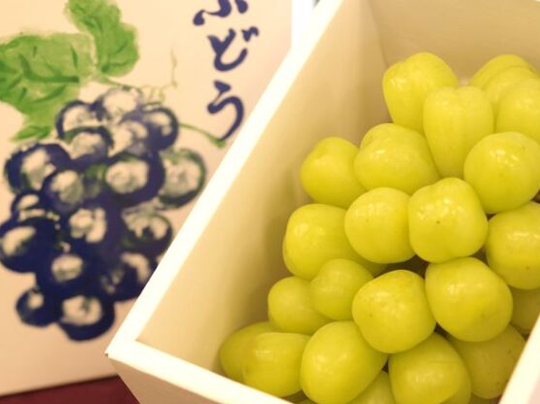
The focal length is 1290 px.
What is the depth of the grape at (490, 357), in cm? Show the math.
Edge pixels: (448, 340), (525, 340)
True size ≈ 2.8 cm
Size in pixels = 525 − 448 = 77 px
Distance = focal length × true size ÷ size in pixels = 1290 × 2.8 ÷ 77 = 46.9 cm
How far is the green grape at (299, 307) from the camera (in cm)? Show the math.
Edge pixels: (279, 280), (310, 335)
True size ≈ 2.4 cm
Size in pixels = √((310 − 279)² + (335 − 280)²) = 63 px
Distance = focal length × true size ÷ size in pixels = 1290 × 2.4 ÷ 63 = 49.1 cm
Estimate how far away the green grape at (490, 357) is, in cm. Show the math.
Edge pixels: (448, 340), (525, 340)
True size ≈ 2.8 cm
Size in pixels = 525 − 448 = 77 px
Distance = focal length × true size ÷ size in pixels = 1290 × 2.8 ÷ 77 = 46.9 cm
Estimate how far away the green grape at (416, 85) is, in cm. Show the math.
Edge pixels: (441, 58), (392, 122)
True size ≈ 3.1 cm
Size in pixels = √((441 − 392)² + (122 − 58)²) = 81 px
Distance = focal length × true size ÷ size in pixels = 1290 × 3.1 ÷ 81 = 49.4 cm
